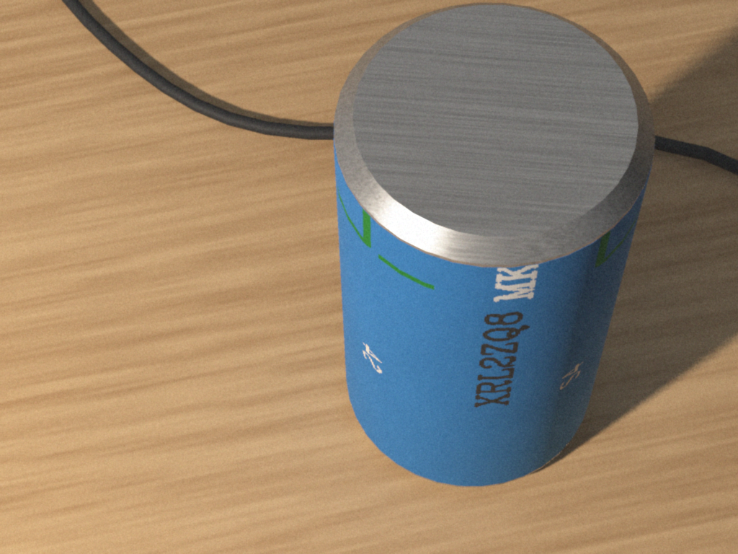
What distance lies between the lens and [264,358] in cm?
42.1

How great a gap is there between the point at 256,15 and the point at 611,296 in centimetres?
18.8

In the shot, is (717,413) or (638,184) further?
(717,413)

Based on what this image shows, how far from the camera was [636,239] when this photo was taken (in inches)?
17.28

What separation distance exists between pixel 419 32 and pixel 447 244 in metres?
0.051

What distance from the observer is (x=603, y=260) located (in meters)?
0.314

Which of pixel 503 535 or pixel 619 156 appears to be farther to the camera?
pixel 503 535

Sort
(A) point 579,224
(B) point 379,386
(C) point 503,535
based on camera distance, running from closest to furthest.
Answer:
(A) point 579,224 → (B) point 379,386 → (C) point 503,535

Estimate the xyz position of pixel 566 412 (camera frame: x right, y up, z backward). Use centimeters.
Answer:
(4.9, -3.3, -37.7)

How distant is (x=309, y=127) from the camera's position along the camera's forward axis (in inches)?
17.90

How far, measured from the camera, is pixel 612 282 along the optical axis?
1.089ft

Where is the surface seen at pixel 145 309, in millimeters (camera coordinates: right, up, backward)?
(-63, -9, -429)

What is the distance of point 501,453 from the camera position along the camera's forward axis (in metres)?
0.379

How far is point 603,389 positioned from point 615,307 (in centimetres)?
2.6

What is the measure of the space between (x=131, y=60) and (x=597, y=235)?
0.212m

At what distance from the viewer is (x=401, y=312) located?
327 mm

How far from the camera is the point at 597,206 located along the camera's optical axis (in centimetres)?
30.0

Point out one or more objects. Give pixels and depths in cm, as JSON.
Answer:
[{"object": "can", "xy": [483, 234], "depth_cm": 29.7}]
